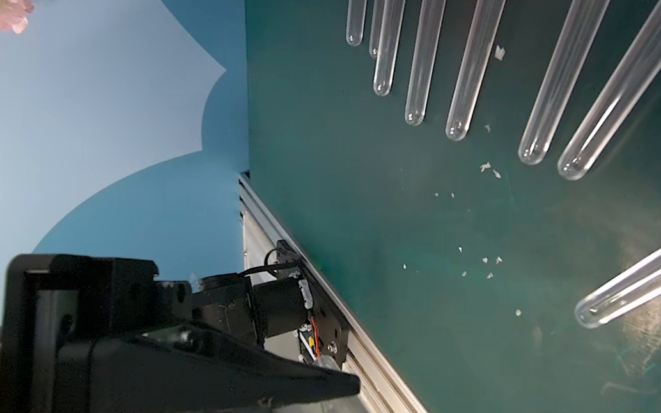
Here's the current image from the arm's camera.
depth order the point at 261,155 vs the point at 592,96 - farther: The point at 261,155.
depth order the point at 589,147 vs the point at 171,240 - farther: The point at 171,240.
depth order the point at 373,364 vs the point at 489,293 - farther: The point at 373,364.
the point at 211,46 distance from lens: 66.4 cm.
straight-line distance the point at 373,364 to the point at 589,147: 28.1 cm.
